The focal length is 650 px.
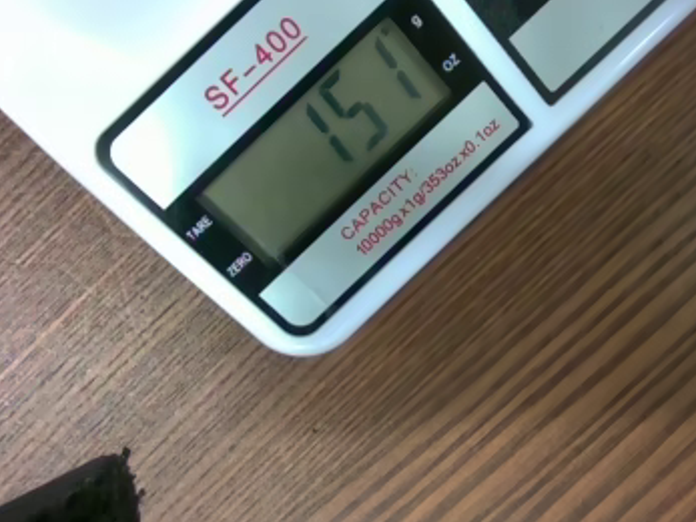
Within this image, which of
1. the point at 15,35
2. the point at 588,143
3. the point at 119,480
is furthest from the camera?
the point at 588,143

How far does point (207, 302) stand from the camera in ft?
0.522

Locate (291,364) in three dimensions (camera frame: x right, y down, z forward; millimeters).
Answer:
(-13, 25, 161)

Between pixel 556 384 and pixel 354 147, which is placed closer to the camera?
pixel 354 147

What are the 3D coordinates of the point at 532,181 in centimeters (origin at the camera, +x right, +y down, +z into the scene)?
(4.5, -1.9, 15.3)

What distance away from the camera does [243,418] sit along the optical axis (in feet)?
0.537

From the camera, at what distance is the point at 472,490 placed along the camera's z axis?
6.53 inches

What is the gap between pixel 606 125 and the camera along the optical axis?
0.492 ft

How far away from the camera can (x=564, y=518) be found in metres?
0.167

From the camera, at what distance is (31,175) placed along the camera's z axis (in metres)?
0.155

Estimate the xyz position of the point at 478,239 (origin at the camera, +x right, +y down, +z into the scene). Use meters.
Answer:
(0.032, -0.005, 0.155)

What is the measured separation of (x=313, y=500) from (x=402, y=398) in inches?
1.36

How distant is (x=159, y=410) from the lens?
0.163 m

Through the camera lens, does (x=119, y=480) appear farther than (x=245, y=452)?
No

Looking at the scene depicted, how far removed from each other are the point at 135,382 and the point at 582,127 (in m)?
0.122

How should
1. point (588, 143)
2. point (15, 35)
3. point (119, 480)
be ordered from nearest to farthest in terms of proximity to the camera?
point (119, 480) → point (15, 35) → point (588, 143)

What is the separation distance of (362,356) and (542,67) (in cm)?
7.9

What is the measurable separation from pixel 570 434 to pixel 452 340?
1.63 inches

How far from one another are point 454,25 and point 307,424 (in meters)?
0.099

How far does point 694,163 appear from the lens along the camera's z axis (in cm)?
15.1

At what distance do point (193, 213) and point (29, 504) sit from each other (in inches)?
2.55

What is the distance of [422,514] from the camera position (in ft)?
0.549

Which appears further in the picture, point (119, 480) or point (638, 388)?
point (638, 388)
